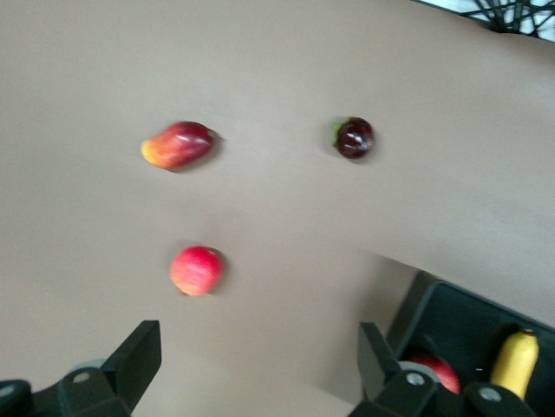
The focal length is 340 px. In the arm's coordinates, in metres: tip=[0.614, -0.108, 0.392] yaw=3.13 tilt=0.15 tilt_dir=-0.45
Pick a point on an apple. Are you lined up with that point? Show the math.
Apple: pixel (195, 269)
Where the gripper would land: (308, 243)
Error right in the image ≈ -0.173 m
Error up in the image ≈ -0.033 m
Image right, in the arm's axes = (cos(yaw), sin(yaw)) = (cos(3.13), sin(3.13)) = (-1.000, 0.012)
Image up, in the arm's axes = (-sin(yaw), cos(yaw)) = (-0.012, -1.000)
Move = error right × image right + error up × image up = -0.173 × (-1.000, 0.012) + (-0.033) × (-0.012, -1.000) = (0.173, 0.031) m
Goal = tip + move = (0.614, -0.108) + (0.173, 0.031) = (0.787, -0.077) m
Distance to move = √(0.173² + 0.031²) = 0.176 m
Lined up (within 0.02 m)? 0.176 ≥ 0.02, so no
